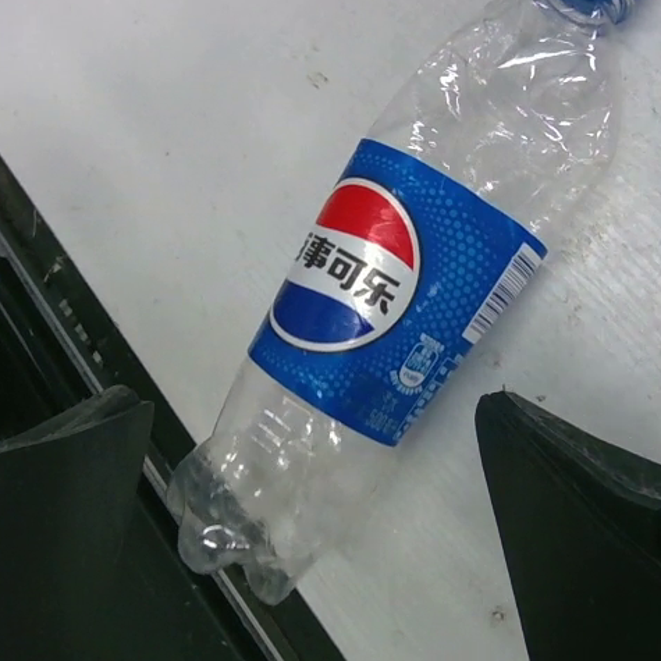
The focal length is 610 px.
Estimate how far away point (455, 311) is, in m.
0.17
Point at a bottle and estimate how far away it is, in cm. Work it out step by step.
Pixel: (480, 159)
Edges: (320, 214), (485, 333)
Span in pixels = √((485 - 320)² + (333 - 214)²) = 203 px
Actual span ≈ 6.1 cm
Depth = focal length × actual span / span in pixels = 610 × 6.1 / 203 = 18.3 cm
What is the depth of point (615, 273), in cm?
19.4
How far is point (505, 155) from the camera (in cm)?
20.1
